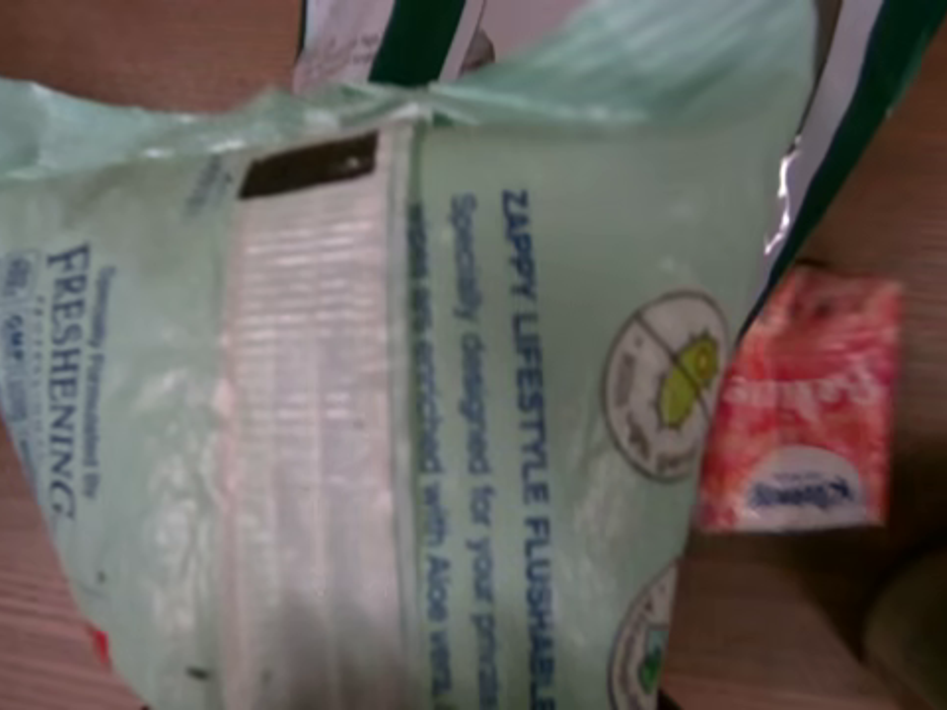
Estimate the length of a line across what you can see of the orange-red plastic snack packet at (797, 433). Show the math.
Physical size ~ 7.4 cm
Opposite edges: (791, 530), (810, 268)
Size in the image = sqrt((810 - 791)**2 + (530 - 268)**2) = 263 px
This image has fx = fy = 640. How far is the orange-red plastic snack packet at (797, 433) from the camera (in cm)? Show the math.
Depth = focal length * physical size / size in the image = 640 * 7.4 / 263 = 18.0 cm
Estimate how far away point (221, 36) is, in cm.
19.3
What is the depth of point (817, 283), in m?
0.17
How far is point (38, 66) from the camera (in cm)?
19.8
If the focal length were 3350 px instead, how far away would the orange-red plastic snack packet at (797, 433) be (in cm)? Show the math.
Depth = focal length * physical size / size in the image = 3350 * 7.4 / 263 = 94.3 cm
